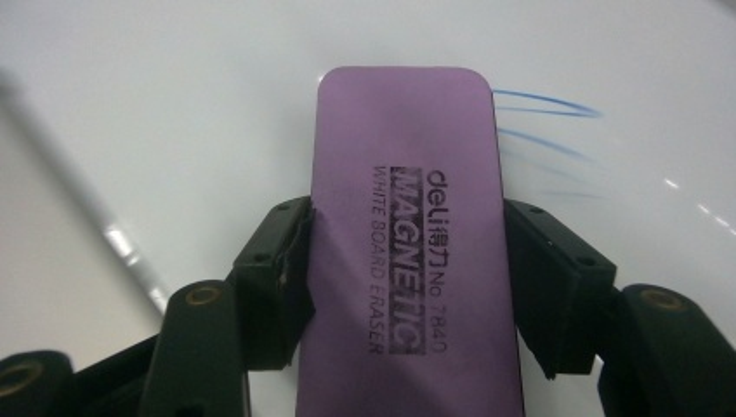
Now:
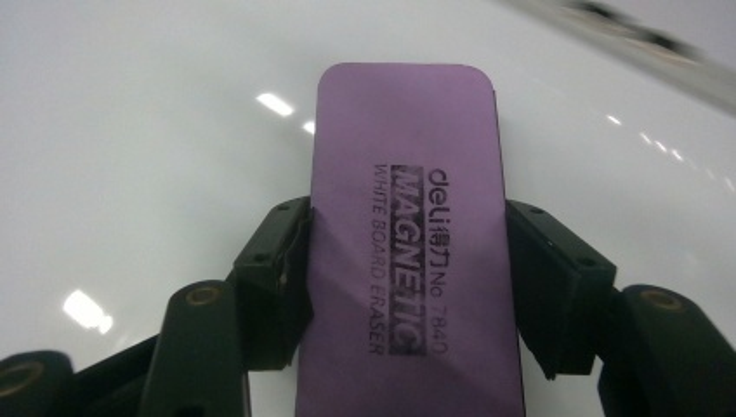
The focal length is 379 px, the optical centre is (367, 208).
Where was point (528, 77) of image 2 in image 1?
[655, 26]
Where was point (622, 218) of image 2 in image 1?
[723, 158]
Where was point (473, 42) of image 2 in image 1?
out of view
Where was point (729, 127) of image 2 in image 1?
out of view
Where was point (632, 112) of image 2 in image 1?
out of view
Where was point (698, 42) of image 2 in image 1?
out of view
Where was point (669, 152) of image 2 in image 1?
out of view
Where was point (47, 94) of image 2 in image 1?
out of view
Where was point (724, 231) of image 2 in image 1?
out of view
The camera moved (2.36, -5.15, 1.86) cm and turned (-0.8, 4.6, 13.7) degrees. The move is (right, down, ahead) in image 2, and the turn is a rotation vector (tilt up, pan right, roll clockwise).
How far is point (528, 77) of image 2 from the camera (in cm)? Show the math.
In image 1: (655, 26)
Lens distortion: small
With the camera's turn undone = (655, 26) rotated by (0.8, -4.6, -13.7) degrees = (563, -28)
Shift in y = -28 - 77 = -105 px
Pixels from centre = -28 - 208 = -236 px
Depth = (focal length * move down - pixels from centre * move ahead) / shift = (379 * (-5.15) - (-236) * 1.86) / (-105) = (-1951.85 - (-438.96)) / (-105) = -1512.89 / (-105) = 14.4 cm
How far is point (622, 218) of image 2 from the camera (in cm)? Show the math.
In image 1: (723, 158)
Lens distortion: small
With the camera's turn undone = (723, 158) rotated by (0.8, -4.6, -13.7) degrees = (650, 82)
Shift in y = 82 - 218 = -136 px
Pixels from centre = 82 - 208 = -126 px
Depth = (focal length * move down - pixels from centre * move ahead) / shift = (379 * (-5.15) - (-126) * 1.86) / (-136) = (-1951.85 - (-234.36)) / (-136) = -1717.49 / (-136) = 12.6 cm
